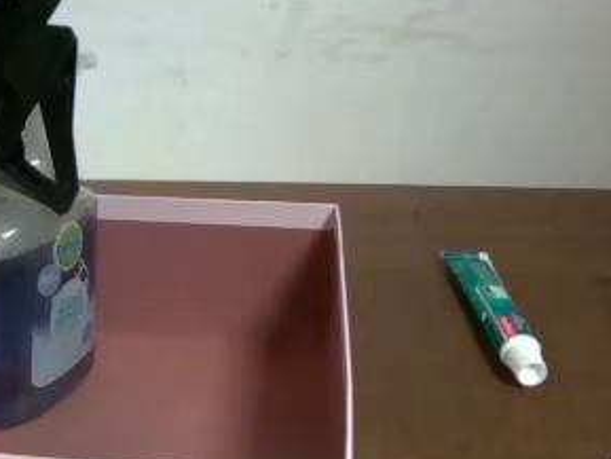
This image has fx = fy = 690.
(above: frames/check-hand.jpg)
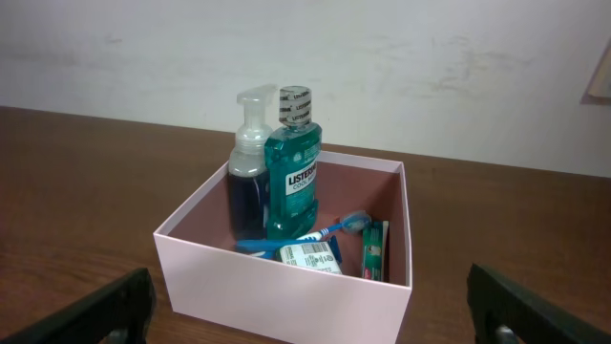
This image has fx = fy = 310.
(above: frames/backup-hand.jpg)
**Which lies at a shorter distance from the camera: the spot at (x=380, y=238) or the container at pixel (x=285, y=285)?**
the container at pixel (x=285, y=285)

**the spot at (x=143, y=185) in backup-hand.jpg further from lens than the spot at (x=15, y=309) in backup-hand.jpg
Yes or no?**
yes

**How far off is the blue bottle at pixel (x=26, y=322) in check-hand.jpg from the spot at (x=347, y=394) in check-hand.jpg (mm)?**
roughly 160 mm

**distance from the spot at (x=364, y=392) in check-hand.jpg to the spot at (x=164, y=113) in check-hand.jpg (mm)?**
roughly 332 mm

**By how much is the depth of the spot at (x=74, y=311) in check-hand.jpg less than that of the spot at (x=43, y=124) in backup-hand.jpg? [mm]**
339 mm

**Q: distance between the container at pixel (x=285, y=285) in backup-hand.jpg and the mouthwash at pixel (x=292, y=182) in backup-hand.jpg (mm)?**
roughly 121 mm

